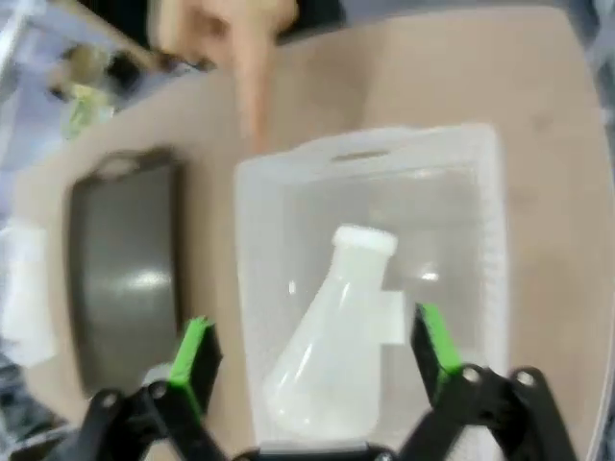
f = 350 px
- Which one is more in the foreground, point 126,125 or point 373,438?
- point 373,438
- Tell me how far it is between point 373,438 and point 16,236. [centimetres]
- 88.5 centimetres
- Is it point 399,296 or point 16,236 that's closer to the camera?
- point 399,296
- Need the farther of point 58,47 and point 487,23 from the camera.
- point 58,47
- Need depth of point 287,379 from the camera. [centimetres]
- 29.3 centimetres
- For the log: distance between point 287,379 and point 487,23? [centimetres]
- 40.4 centimetres
